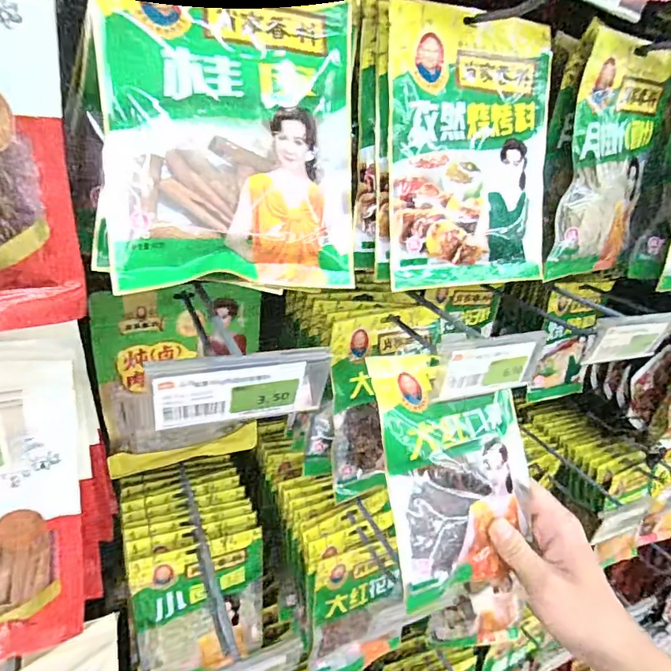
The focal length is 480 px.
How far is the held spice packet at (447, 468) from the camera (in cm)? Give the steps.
Opposite edges: (399, 356), (440, 605)
Actual span ≈ 19.8 cm
Span in pixels = √((440 − 399)² + (605 − 356)²) = 252 px
Depth = focal length × actual span ÷ span in pixels = 480 × 19.8 ÷ 252 = 37.7 cm
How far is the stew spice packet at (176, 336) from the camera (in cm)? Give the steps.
Opposite edges: (173, 286), (172, 463)
Actual span ≈ 17.9 cm
Span in pixels = √((173 − 172)² + (463 − 286)²) = 177 px
Depth = focal length × actual span ÷ span in pixels = 480 × 17.9 ÷ 177 = 48.5 cm
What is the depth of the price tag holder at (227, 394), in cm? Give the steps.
Opposite edges: (150, 396), (329, 375)
Actual span ≈ 10.1 cm
Span in pixels = √((329 − 150)² + (396 − 375)²) = 180 px
Depth = focal length × actual span ÷ span in pixels = 480 × 10.1 ÷ 180 = 26.9 cm
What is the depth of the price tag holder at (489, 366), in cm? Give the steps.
Opposite edges: (438, 366), (539, 360)
Actual span ≈ 7.6 cm
Span in pixels = √((539 − 438)² + (366 − 360)²) = 101 px
Depth = focal length × actual span ÷ span in pixels = 480 × 7.6 ÷ 101 = 36.1 cm
